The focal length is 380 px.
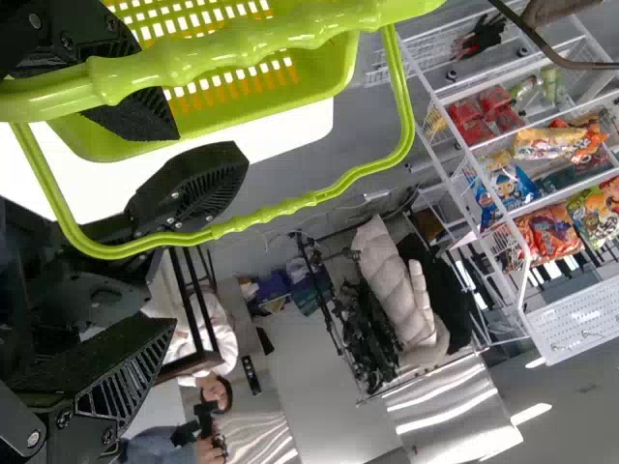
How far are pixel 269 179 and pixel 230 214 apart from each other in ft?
1.451

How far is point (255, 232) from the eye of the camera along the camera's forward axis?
3.116 m

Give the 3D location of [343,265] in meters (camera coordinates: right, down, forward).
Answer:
(0.311, 0.329, 3.378)

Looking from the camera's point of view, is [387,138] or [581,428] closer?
[387,138]

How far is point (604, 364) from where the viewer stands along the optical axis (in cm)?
543.2

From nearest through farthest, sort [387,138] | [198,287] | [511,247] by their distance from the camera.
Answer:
1. [511,247]
2. [198,287]
3. [387,138]

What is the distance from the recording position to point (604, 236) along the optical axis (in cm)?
147.1

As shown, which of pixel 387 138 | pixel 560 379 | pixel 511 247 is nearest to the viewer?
pixel 511 247

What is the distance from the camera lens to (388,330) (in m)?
3.221

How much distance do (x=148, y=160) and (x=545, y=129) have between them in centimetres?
142.5

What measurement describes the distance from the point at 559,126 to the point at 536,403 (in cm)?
503.5

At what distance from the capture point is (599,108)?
1.485 meters

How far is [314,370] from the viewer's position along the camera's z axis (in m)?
4.467

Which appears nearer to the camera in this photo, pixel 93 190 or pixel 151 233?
pixel 151 233

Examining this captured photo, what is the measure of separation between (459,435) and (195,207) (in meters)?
3.890

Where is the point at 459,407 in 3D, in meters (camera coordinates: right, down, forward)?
(1.373, 1.631, 3.425)

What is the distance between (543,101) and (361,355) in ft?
7.388

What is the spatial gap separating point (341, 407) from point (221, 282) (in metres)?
1.925

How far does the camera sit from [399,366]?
10.877ft

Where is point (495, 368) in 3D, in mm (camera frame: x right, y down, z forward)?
(3791, 2854, 7644)

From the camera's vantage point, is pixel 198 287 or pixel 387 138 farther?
pixel 387 138

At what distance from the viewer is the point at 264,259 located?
12.399 feet

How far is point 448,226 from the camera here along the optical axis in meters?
3.420
